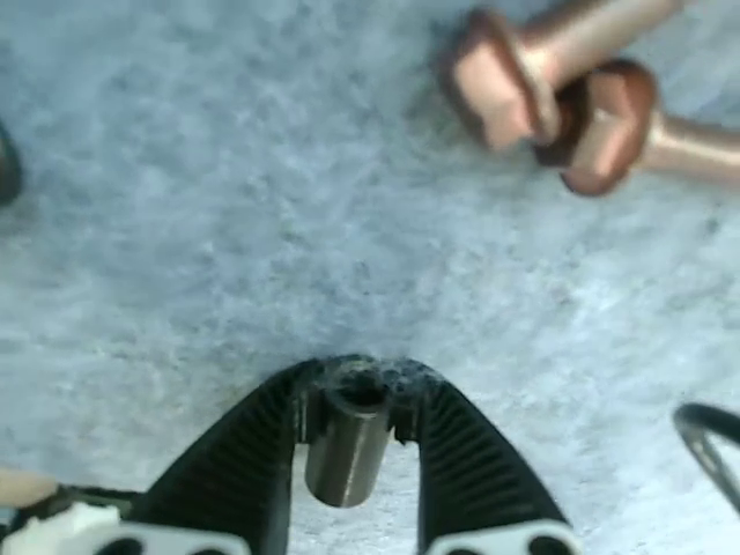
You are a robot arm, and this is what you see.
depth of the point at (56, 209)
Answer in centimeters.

8.0 cm

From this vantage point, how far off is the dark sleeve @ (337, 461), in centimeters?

11.2 cm

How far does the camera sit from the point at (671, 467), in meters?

0.171 m

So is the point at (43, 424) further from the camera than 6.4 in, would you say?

no

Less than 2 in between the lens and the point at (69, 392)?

no

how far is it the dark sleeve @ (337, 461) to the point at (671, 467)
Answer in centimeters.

12.1 cm

